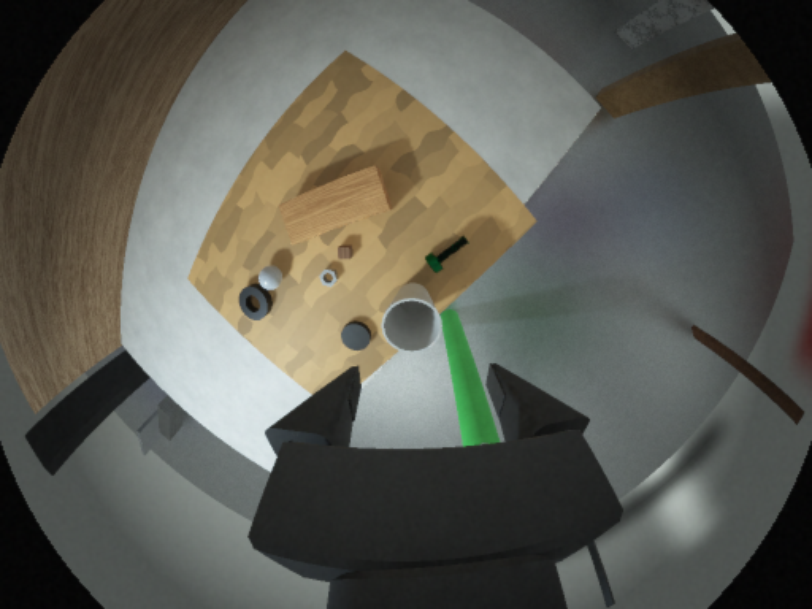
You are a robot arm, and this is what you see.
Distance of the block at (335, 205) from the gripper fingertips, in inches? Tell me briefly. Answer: Measured from the fingertips, the block at (335, 205) is 10.4in away.
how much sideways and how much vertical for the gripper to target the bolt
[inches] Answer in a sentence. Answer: Aligning the claw with the bolt in the gripper's own frame takes 1.3in to the right and 0.6in up.
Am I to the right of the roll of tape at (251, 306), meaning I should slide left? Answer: yes
